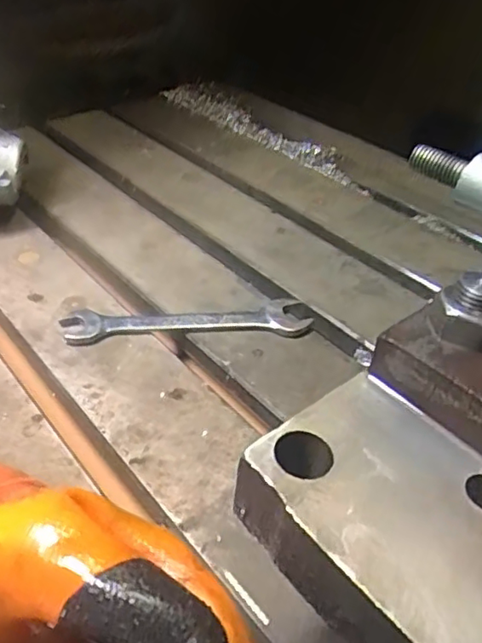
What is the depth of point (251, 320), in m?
0.420
